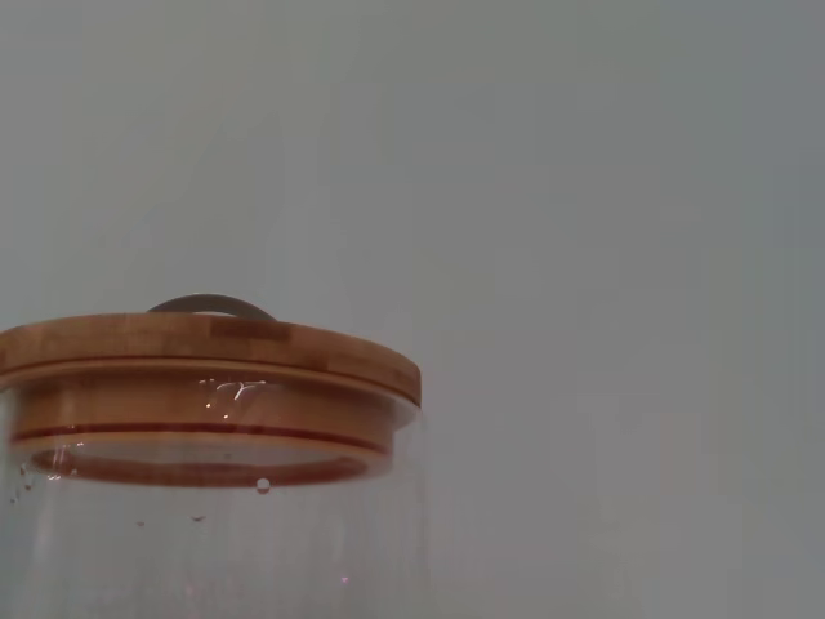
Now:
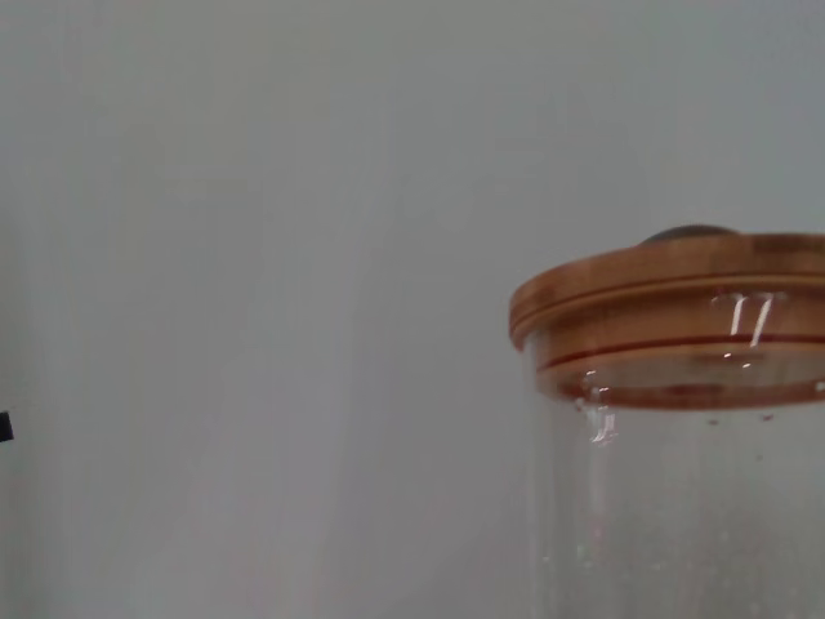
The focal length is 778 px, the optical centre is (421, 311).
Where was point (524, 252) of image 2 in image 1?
[75, 296]
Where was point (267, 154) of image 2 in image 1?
out of view
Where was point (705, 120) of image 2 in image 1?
[283, 183]
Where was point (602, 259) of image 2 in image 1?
[56, 327]
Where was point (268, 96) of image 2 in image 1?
out of view
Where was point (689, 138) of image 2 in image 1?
[266, 198]
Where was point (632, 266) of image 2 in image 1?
[84, 338]
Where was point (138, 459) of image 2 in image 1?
out of view
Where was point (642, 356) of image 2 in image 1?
[95, 439]
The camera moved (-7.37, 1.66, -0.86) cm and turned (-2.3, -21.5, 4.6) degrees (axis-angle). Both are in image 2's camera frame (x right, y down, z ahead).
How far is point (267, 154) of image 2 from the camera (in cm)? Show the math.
Match in image 1: out of view, so can't triangulate
Estimated depth ≈ 46.1 cm
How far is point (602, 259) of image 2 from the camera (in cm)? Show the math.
Match in image 1: (56, 327)
Lens distortion: small
Corrected for the turn = (56, 327) rotated by (2.3, 21.5, -4.6) degrees = (372, 311)
Parallax in x = 372 - 602 = -230 px
Pixels from centre = 372 - 421 = -49 px
Depth = (focal length × move right - pixels from centre × move ahead) / parallax = (778 × (-7.37) - (-49) × (-0.86)) / (-230) = (-5733.86 - 42.14) / (-230) = -5776 / (-230) = 25.1 cm
